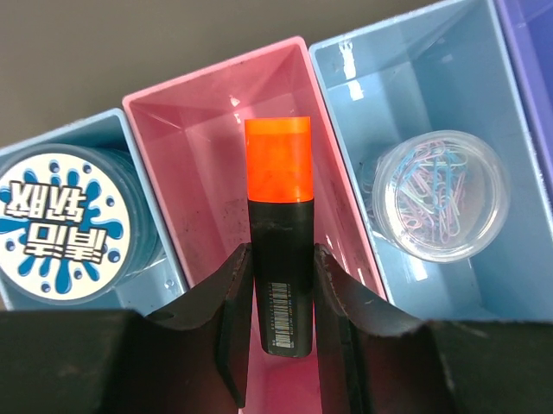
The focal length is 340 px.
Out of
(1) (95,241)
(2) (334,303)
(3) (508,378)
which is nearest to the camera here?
(3) (508,378)

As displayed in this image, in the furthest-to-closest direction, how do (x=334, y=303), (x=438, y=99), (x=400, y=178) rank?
(x=438, y=99), (x=400, y=178), (x=334, y=303)

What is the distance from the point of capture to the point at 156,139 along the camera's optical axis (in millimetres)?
148

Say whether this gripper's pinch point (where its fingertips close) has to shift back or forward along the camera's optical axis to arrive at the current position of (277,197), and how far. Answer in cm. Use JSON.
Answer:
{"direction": "back", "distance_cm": 2.7}

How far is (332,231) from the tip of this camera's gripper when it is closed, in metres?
0.061

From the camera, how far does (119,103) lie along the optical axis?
0.652 ft

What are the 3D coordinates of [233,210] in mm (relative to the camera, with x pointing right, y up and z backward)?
(-28, -1, -201)

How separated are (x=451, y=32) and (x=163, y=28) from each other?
6.09 inches

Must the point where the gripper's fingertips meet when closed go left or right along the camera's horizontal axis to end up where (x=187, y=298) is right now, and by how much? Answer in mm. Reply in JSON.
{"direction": "left", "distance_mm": 25}

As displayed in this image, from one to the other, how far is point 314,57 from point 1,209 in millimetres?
134

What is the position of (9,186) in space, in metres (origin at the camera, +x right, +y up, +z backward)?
(-0.105, 0.008, -0.129)

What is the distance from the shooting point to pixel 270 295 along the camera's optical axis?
0.136 metres

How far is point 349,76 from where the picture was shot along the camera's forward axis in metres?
0.184

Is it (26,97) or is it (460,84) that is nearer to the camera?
(460,84)

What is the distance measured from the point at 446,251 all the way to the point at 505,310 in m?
0.067

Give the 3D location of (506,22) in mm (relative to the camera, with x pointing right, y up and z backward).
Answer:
(86, 70, -126)

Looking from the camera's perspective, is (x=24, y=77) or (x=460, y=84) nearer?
(x=460, y=84)

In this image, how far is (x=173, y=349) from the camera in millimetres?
47

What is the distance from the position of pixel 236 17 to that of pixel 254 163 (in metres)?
0.122

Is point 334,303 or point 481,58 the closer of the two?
point 334,303

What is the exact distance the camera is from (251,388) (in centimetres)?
17.8

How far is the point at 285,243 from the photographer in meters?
0.127

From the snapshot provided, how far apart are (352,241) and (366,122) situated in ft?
0.261

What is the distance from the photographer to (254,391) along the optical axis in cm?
17.9

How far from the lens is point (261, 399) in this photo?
17.9 centimetres

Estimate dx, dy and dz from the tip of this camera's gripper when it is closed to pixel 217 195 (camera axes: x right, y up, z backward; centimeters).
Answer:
(-3.9, 2.6, -5.1)

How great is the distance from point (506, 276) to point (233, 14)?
20.8cm
